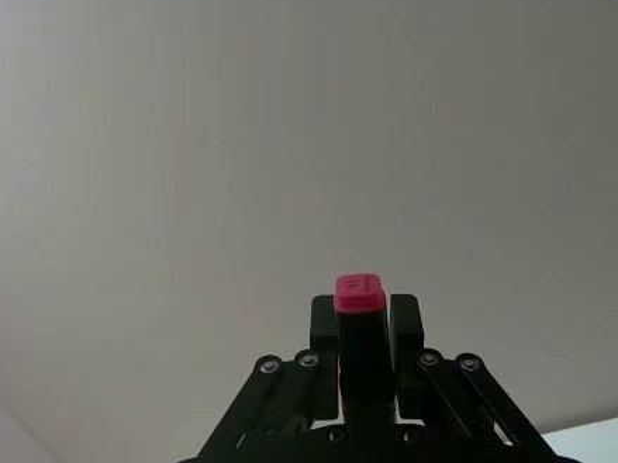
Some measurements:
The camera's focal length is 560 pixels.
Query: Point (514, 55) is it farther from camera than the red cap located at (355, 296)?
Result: yes
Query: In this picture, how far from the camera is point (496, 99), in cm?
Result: approx. 30.3 cm
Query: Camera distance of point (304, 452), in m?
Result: approx. 0.121 m
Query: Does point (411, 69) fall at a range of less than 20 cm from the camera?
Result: no
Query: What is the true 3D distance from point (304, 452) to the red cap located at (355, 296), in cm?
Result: approx. 4.3 cm
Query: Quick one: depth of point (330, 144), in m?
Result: approx. 0.368 m
